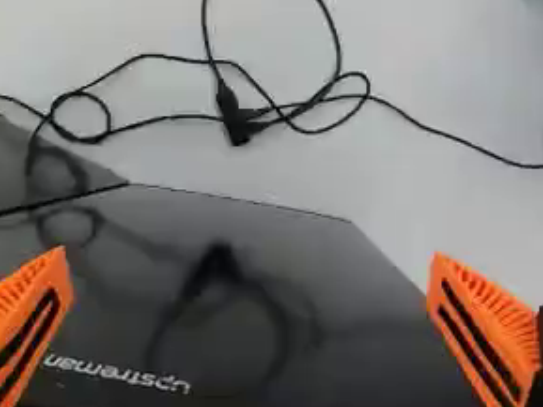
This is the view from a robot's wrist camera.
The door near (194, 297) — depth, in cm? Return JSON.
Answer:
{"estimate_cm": 32.7}
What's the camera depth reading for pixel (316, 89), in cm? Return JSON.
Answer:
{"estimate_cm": 94.1}
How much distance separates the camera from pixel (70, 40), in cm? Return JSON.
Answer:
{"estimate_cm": 93.0}
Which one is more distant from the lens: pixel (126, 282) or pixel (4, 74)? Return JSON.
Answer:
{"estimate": "pixel (4, 74)"}
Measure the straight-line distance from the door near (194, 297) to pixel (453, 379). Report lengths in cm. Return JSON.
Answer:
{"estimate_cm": 17.2}
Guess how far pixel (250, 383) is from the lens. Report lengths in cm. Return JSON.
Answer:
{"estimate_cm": 22.9}
